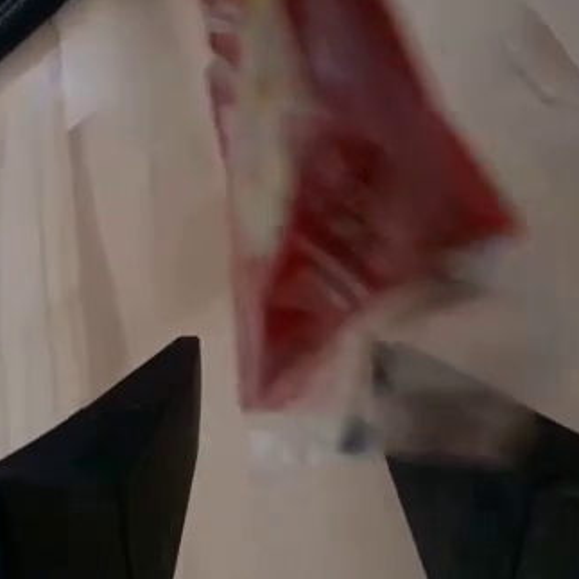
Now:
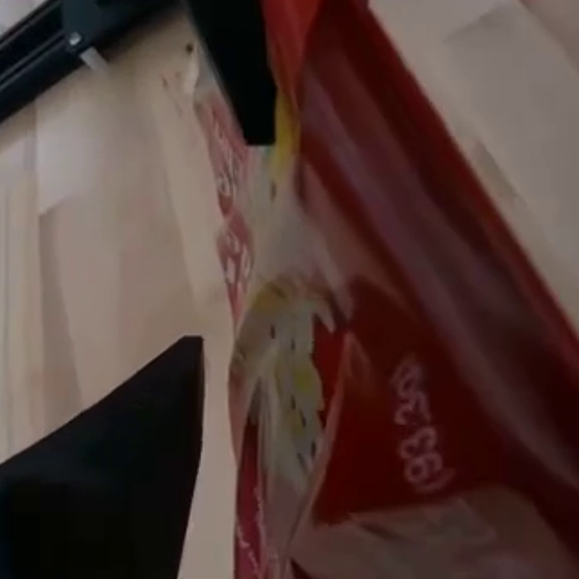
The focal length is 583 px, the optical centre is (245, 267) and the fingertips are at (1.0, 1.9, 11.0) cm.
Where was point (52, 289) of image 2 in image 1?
[85, 205]
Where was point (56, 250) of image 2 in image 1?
[87, 165]
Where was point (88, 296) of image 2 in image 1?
[121, 210]
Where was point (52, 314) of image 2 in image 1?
[86, 230]
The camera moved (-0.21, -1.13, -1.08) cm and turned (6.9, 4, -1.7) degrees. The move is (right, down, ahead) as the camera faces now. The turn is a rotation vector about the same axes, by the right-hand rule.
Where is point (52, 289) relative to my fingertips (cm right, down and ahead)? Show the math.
In image 1: (85, 205)
Lens distortion: small
With the camera's turn undone = (85, 205) rotated by (-6.9, -4, 1.7) degrees = (42, 269)
Disparity in y = 269 - 289 = -20 px
Pixels from centre = 269 - 267 = 2 px
Depth = (focal length × move down - pixels from centre × move ahead) / disparity = (583 × (-1.13) - 2 × (-1.08)) / (-20) = (-658.79 - (-2.16)) / (-20) = -656.63 / (-20) = 32.8 cm
Right of the camera = (x - centre x) × depth / focal length = (52 - 245) × 32.8 / 583 = -10.9 cm
Down from the camera = (y - centre y) × depth / focal length = (289 - 267) × 32.8 / 583 = 1.2 cm
Offset = (right, down, depth) - fingertips = (-10.9, 1.2, 32.8) - (1.0, 1.9, 11.0) = (-11.9, -0.7, 21.8) cm
Is that point where the fingertips would close? no
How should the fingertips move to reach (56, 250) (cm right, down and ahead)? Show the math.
In image 1: (87, 165)
Lens distortion: small
With the camera's turn undone = (87, 165) rotated by (-6.9, -4, 1.7) degrees = (47, 230)
Disparity in y = 230 - 250 = -20 px
Pixels from centre = 230 - 267 = -37 px
Depth = (focal length × move down - pixels from centre × move ahead) / disparity = (583 × (-1.13) - (-37) × (-1.08)) / (-20) = (-658.79 - 39.96) / (-20) = -698.75 / (-20) = 34.9 cm
Right of the camera = (x - centre x) × depth / focal length = (56 - 245) × 34.9 / 583 = -11.3 cm
Down from the camera = (y - centre y) × depth / focal length = (250 - 267) × 34.9 / 583 = -1.0 cm
Offset = (right, down, depth) - fingertips = (-11.3, -1.0, 34.9) - (1.0, 1.9, 11.0) = (-12.3, -2.9, 23.9) cm
Is that point where the fingertips would close? no
